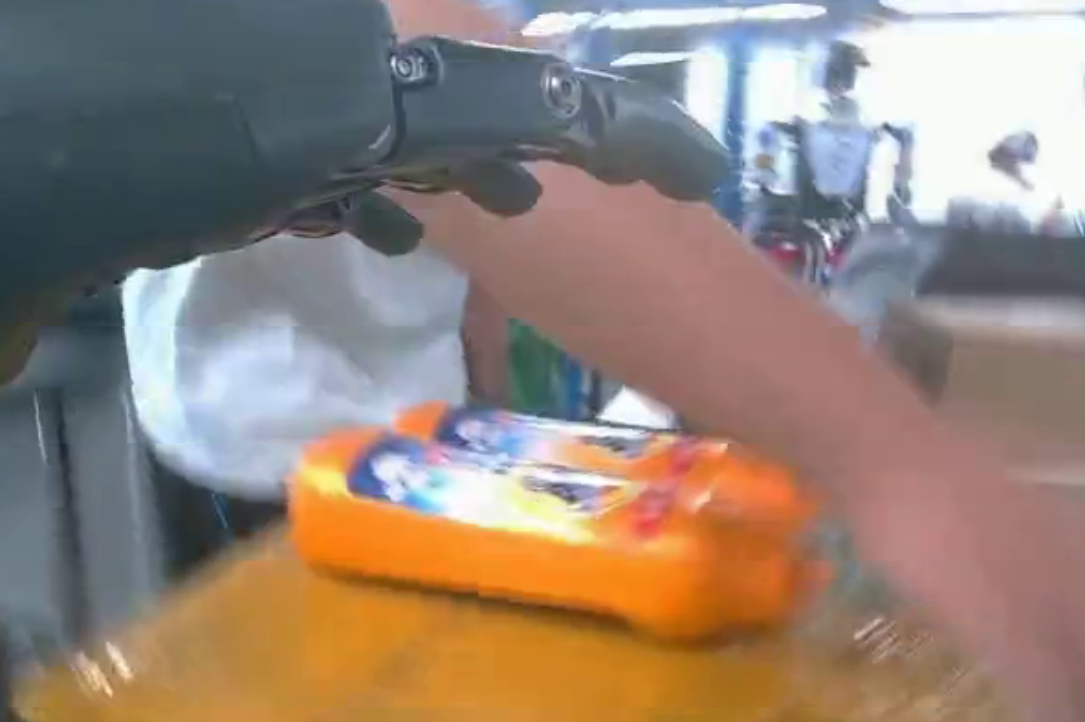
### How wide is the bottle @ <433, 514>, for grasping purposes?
The width of the bottle @ <433, 514> is 2.7 inches.

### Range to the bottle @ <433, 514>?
From where the picture was taken, the bottle @ <433, 514> is about 15.9 inches away.

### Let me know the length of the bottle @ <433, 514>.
Judging from the image, the bottle @ <433, 514> is about 10.6 inches long.

